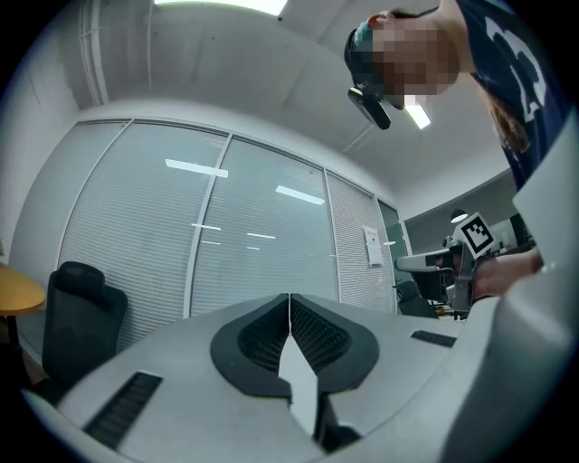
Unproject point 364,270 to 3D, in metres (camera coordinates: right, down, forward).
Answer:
(0.790, 0.430, 1.312)

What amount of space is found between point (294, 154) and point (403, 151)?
113.23 inches

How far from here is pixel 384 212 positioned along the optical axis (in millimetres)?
2046

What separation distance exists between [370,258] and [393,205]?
5.464 feet

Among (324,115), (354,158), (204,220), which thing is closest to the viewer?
(204,220)

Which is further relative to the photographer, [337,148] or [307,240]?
[337,148]

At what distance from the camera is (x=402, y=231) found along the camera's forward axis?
223.7 centimetres

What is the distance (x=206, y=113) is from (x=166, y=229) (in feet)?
4.090

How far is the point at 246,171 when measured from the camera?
1.032m

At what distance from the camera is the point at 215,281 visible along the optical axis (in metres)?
0.707

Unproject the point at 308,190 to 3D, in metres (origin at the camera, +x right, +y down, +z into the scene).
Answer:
(0.179, -0.387, 1.283)

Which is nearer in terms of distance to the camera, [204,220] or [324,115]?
[204,220]

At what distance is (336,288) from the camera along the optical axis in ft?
3.553

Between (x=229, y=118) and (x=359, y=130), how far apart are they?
2273 mm

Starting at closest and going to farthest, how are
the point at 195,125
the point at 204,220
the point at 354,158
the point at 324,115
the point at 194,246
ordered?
the point at 194,246 < the point at 204,220 < the point at 195,125 < the point at 324,115 < the point at 354,158

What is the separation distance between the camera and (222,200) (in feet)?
2.851

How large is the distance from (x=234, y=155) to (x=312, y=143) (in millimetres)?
1139

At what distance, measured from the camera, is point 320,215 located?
4.108 ft

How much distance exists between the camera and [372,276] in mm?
1354

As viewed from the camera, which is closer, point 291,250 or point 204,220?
point 204,220

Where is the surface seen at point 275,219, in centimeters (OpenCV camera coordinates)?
(-10.5, -8.3, 101.7)

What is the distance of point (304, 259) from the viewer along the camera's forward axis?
1026 millimetres

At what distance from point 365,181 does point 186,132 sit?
2.473 metres
